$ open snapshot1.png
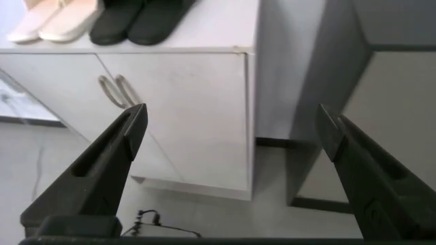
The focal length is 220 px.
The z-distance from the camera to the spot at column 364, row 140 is 0.092 m.
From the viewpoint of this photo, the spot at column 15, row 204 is 1.074 m away.
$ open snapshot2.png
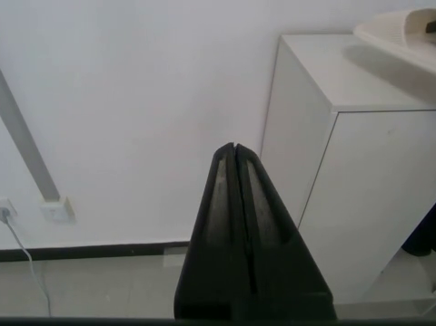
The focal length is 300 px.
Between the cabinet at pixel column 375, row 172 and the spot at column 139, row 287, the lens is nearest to the cabinet at pixel column 375, row 172.
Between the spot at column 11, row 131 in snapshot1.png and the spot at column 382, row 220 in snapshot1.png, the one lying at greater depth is the spot at column 11, row 131 in snapshot1.png.
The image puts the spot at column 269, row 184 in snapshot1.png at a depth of 1.021 m.
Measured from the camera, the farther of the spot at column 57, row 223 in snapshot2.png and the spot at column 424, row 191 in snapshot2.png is the spot at column 57, row 223 in snapshot2.png.
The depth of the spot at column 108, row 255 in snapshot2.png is 1.051 m.
